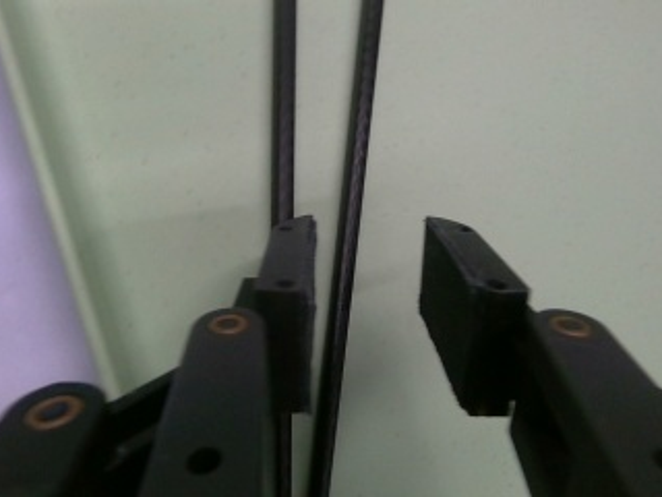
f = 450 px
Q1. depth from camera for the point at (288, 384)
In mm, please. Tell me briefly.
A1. The point at (288, 384) sits about 78 mm away.

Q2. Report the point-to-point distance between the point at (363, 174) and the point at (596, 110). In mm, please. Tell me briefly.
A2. I get 103 mm.

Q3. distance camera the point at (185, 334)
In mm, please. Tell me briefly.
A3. About 102 mm.

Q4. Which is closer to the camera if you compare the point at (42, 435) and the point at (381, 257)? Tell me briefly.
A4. That's the point at (42, 435).

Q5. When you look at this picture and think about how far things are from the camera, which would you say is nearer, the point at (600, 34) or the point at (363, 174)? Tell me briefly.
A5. It looks like the point at (363, 174) is nearer.

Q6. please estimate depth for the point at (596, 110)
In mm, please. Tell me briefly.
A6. About 166 mm from the camera.

